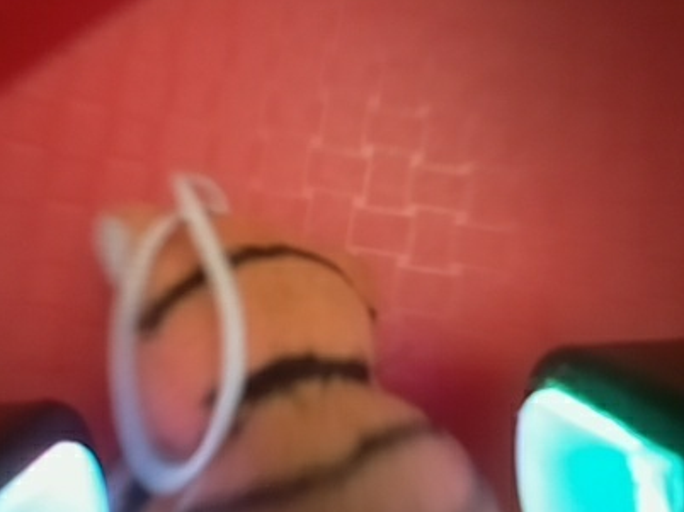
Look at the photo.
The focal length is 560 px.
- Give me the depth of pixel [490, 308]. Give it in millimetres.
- 100 millimetres
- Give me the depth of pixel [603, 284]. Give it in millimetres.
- 103 millimetres
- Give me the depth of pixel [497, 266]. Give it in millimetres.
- 101 millimetres
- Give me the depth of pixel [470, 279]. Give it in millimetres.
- 100 millimetres
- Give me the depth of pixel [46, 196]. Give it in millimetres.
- 91 millimetres
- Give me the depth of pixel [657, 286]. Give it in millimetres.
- 105 millimetres
